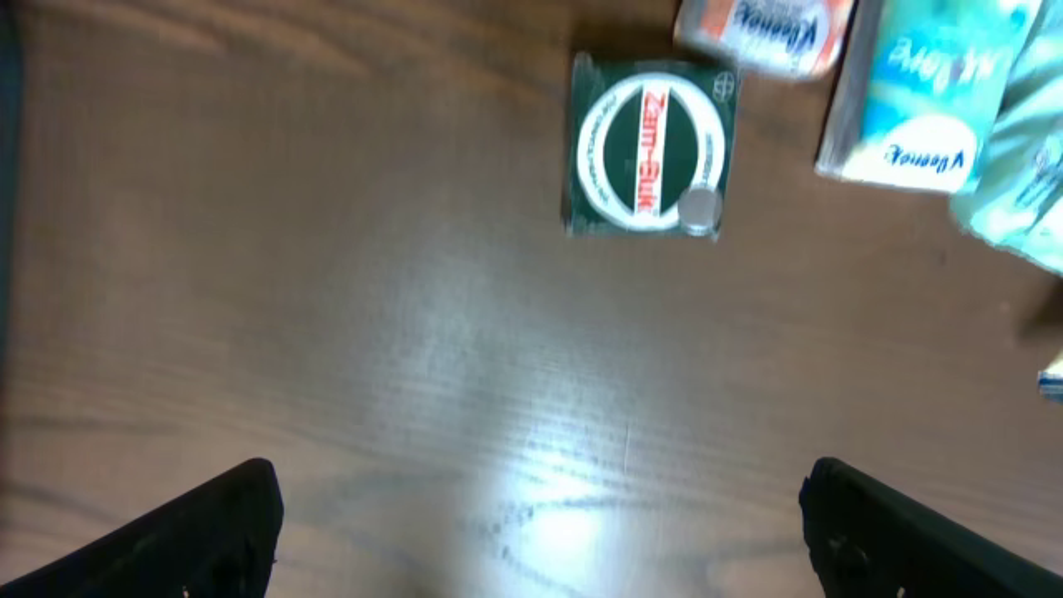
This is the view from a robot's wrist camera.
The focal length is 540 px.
> If a laser pointer held at the green packet at pixel (651, 138) put its dot on the teal pack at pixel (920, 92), in which direction across the image was it shining, left or right?
A. left
B. right
B
> If a robot mixed up left and right and fetched what it thought was the left one of the green packet at pixel (651, 138) and the teal pack in this image, which would it bring, the teal pack or the green packet at pixel (651, 138)?
A. the green packet
B. the teal pack
B
